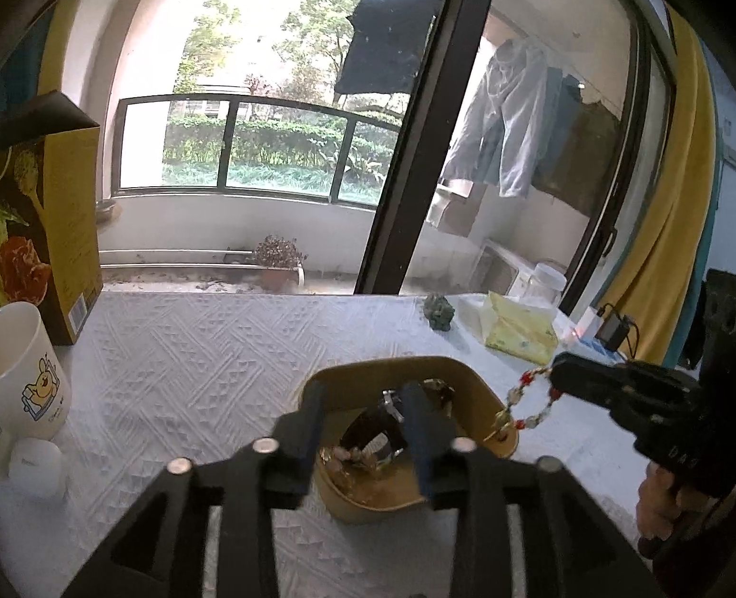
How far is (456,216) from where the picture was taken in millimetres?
2145

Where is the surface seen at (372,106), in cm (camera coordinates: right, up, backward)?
(3.5, 128.6, -164.4)

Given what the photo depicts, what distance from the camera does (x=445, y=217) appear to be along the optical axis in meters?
2.133

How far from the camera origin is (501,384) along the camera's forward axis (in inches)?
13.20

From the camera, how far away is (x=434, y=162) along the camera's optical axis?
18.77 inches

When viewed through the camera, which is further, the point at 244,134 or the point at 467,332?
the point at 244,134

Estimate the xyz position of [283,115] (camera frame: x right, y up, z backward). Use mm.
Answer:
(-506, 1139, -1497)

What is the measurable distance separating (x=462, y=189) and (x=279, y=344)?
7.157 feet

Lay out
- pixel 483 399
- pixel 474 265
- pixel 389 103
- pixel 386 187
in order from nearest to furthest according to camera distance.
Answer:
pixel 483 399 → pixel 386 187 → pixel 389 103 → pixel 474 265

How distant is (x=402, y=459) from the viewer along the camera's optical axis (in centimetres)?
20.9

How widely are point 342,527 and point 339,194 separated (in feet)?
6.597

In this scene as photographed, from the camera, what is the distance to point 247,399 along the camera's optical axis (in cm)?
22.8

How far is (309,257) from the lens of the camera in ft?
6.410

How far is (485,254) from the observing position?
2.353 m

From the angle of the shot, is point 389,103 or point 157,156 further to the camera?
point 389,103

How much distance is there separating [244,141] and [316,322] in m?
1.677

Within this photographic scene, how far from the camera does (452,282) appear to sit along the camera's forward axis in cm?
251.2

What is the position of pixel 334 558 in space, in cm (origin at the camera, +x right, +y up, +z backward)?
(-2.1, -16.7, -13.3)

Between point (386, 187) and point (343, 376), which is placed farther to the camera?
point (386, 187)

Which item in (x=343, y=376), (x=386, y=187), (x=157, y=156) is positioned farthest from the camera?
(x=157, y=156)

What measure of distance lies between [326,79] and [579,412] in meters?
1.988

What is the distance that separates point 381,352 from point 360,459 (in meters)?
0.157

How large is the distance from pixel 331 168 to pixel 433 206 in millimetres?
851
